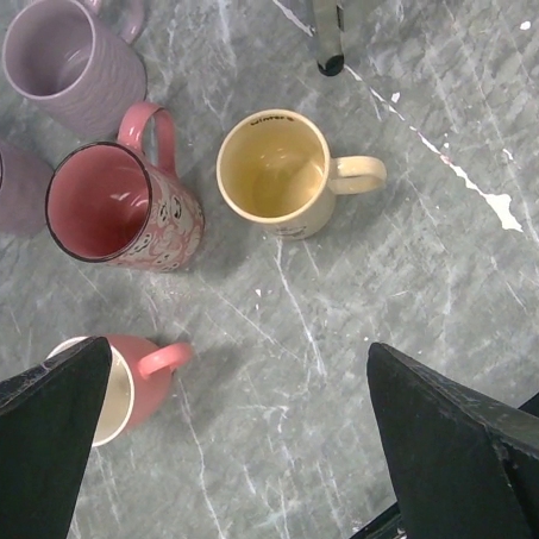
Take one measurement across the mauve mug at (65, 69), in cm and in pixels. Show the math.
Actual size ≈ 12.2 cm
Edge pixels: (4, 69), (144, 69)
Size in pixels = 144 - 4 = 140 px
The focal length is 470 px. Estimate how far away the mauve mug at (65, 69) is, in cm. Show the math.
Distance = focal length * actual size / size in pixels = 470 * 12.2 / 140 = 41.0 cm
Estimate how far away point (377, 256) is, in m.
0.397
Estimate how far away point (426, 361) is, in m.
0.384
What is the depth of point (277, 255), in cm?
41.8
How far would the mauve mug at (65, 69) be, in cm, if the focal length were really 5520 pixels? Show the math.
Distance = focal length * actual size / size in pixels = 5520 * 12.2 / 140 = 481.0 cm
